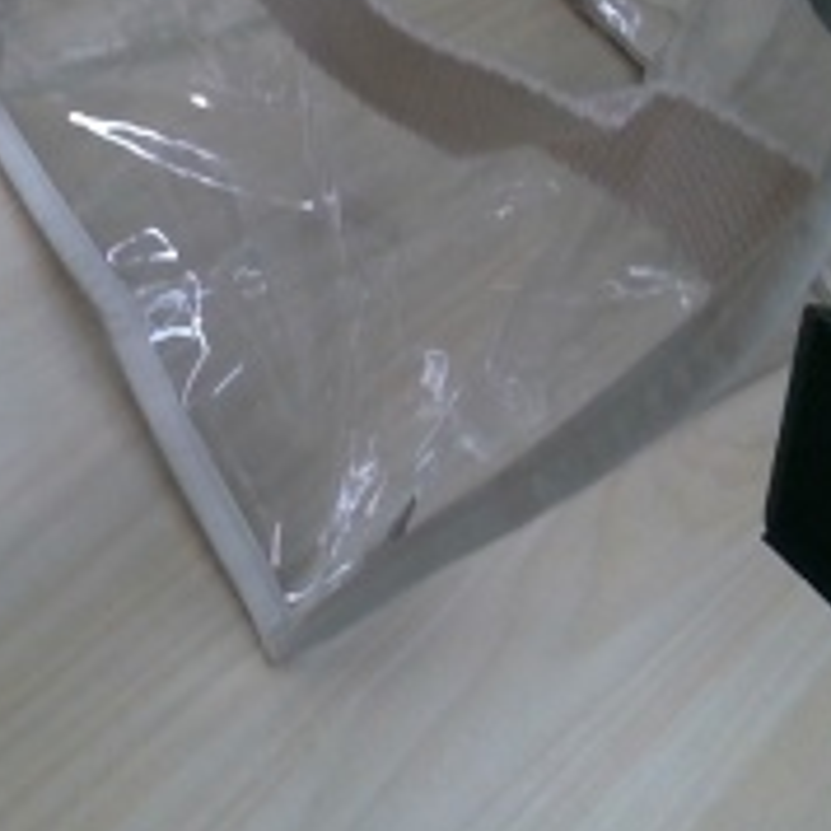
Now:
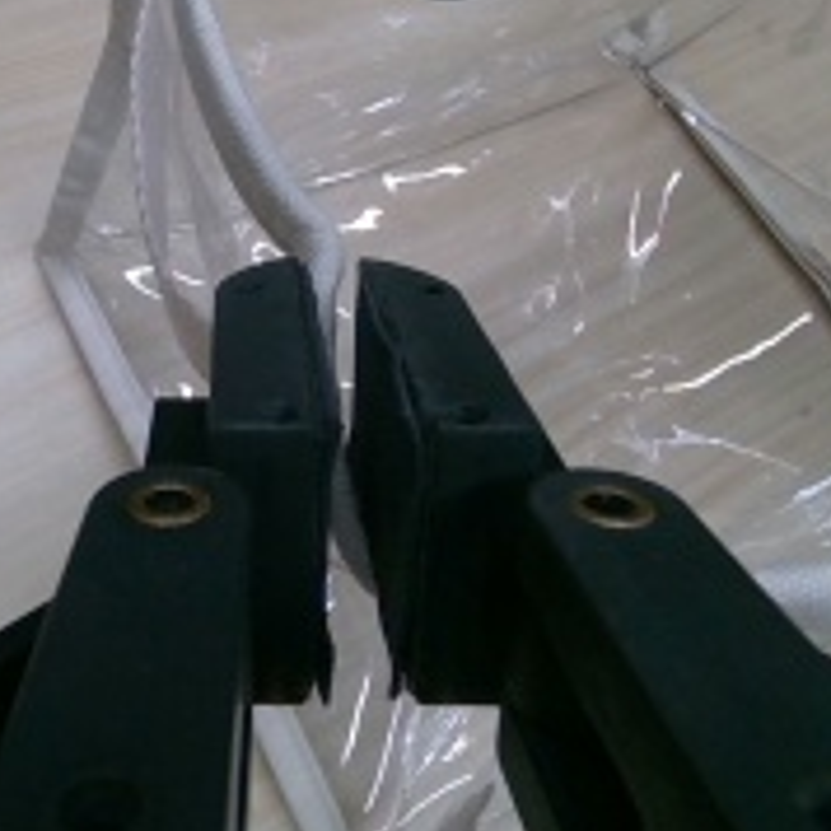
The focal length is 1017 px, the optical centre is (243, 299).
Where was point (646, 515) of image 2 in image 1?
on the gripper
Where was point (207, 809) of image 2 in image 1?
on the gripper
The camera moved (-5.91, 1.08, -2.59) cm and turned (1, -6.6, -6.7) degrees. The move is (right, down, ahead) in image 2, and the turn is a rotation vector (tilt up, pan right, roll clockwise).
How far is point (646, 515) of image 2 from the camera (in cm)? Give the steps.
Same point in image 1: it moves with the camera, so can't triangulate
Depth ≈ 7.1 cm
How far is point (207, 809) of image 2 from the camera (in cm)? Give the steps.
Same point in image 1: it moves with the camera, so can't triangulate
Depth ≈ 4.8 cm
